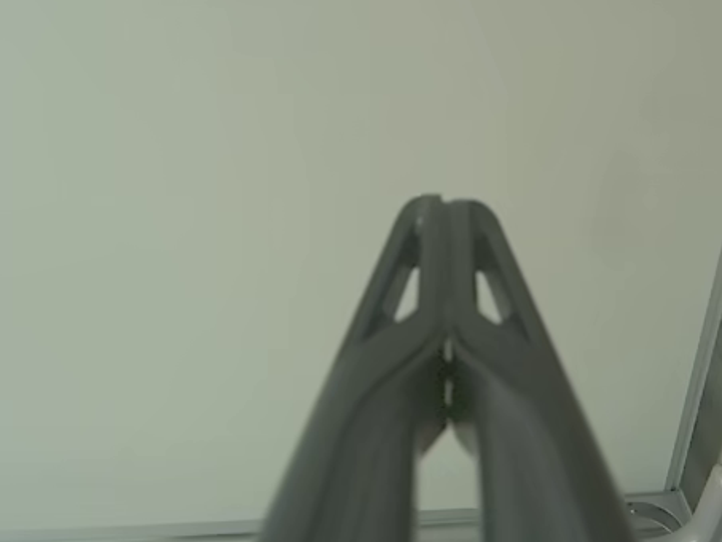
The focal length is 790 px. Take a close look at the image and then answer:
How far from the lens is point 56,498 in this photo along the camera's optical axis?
100.6 centimetres

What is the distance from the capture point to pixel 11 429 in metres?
0.94

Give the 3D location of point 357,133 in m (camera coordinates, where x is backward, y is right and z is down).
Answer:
(-0.740, -0.001, -0.132)

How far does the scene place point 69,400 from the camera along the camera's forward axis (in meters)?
0.92

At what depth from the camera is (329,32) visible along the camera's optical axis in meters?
0.68

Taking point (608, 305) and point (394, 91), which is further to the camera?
point (608, 305)

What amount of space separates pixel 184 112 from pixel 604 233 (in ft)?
1.45

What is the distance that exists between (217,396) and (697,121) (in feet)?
1.97

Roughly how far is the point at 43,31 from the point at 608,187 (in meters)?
0.55

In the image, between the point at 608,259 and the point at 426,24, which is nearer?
the point at 426,24

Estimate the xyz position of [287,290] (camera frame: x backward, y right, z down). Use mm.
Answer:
(-845, -74, 20)

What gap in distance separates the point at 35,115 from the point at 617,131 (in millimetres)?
552

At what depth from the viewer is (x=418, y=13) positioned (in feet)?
2.21

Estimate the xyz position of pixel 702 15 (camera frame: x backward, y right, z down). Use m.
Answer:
(-0.668, 0.315, -0.233)

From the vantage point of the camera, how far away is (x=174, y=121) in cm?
73.3

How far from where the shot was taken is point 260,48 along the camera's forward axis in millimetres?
692

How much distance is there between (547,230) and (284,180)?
0.28 metres

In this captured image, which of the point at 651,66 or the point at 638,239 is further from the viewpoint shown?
the point at 638,239

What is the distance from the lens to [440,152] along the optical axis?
2.466 feet

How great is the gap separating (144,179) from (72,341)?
21.6cm

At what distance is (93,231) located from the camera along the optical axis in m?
0.80
